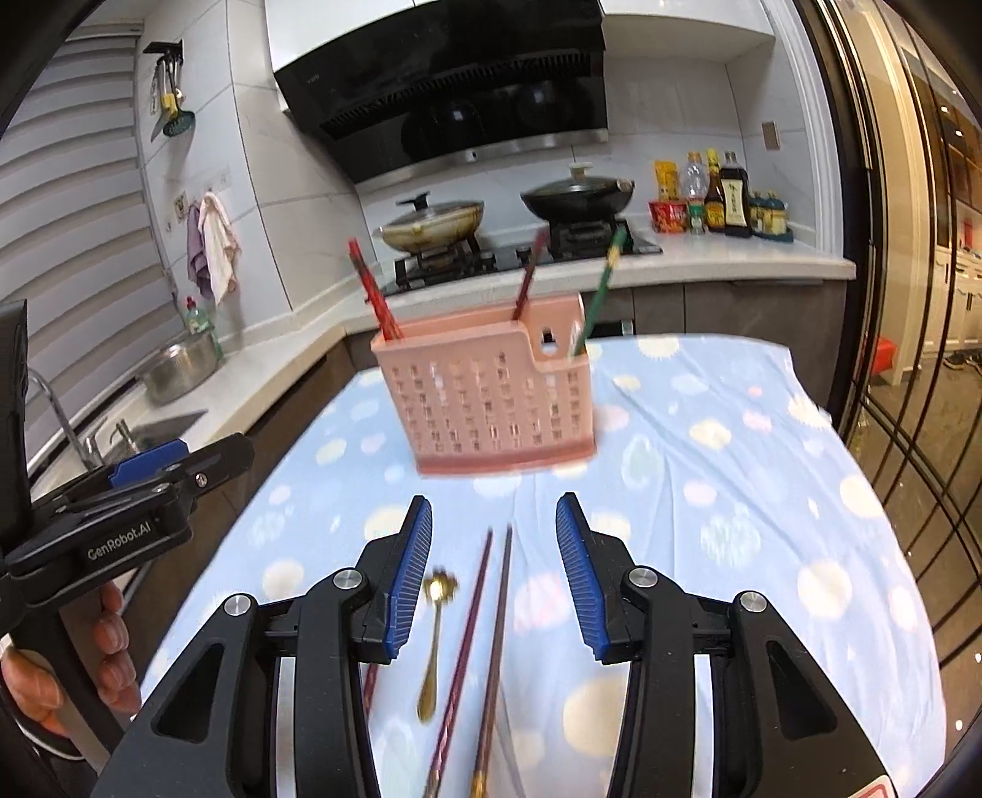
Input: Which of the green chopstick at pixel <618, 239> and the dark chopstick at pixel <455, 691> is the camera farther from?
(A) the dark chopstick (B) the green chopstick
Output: B
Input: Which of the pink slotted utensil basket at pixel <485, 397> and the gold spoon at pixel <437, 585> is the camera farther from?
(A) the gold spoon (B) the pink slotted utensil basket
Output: B
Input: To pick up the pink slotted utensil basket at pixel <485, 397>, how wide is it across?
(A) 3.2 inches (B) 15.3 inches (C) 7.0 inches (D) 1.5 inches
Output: C
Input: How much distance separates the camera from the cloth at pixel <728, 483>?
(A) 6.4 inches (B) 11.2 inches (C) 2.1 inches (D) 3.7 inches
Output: B
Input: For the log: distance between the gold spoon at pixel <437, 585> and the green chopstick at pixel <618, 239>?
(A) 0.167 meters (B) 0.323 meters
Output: B
